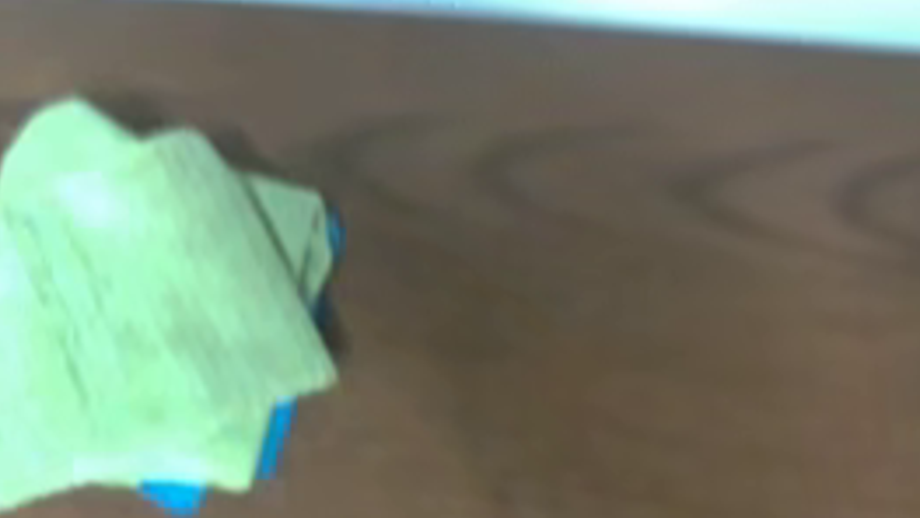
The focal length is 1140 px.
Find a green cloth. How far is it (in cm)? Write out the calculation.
Pixel: (131, 271)
Opposite edges: (117, 126), (148, 478)
Size in pixels = √((148 - 117)² + (478 - 126)²) = 353 px
Actual size ≈ 15.8 cm
Distance from the camera = focal length · actual size / size in pixels = 1140 · 15.8 / 353 = 51.0 cm
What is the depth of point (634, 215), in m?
0.616
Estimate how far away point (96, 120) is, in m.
0.514
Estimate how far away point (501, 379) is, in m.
0.578
